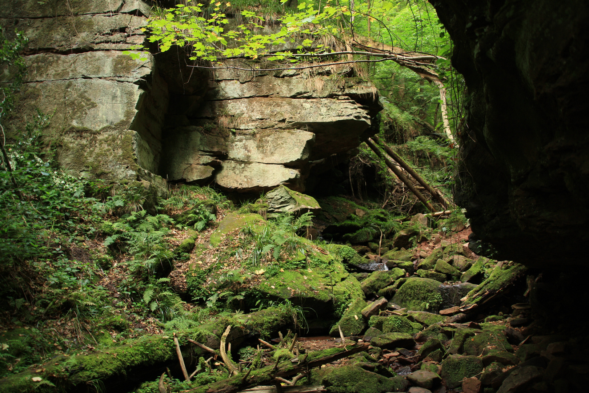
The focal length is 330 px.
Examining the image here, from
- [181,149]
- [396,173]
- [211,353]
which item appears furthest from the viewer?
[396,173]

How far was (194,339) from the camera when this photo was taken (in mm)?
4676

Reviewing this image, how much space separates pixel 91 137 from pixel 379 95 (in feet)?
25.5

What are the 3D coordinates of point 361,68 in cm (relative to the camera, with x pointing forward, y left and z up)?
(1030, -207, 394)

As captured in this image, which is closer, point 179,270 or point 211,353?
point 211,353

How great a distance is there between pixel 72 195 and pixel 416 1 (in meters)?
6.91

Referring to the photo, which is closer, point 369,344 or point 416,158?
point 369,344

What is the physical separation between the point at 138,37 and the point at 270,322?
727 cm

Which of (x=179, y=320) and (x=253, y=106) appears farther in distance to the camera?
(x=253, y=106)

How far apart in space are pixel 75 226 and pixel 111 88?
3.41 meters

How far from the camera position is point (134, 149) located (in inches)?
294

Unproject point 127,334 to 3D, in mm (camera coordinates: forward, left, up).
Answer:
(4660, 2333, -1922)

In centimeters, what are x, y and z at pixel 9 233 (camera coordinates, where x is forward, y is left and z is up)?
(464, 396, -52)

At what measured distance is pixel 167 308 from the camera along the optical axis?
18.1 feet

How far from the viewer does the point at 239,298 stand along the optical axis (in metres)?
5.88

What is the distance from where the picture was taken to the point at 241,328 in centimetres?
517

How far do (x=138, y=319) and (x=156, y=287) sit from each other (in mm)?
691

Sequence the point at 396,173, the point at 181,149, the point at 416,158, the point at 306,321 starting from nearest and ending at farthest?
the point at 306,321
the point at 181,149
the point at 396,173
the point at 416,158

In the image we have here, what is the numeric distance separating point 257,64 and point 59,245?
6.97 m

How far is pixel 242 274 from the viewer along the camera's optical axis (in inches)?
247

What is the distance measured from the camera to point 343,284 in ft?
22.8

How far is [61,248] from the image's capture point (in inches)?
210

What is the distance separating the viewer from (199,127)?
9648mm
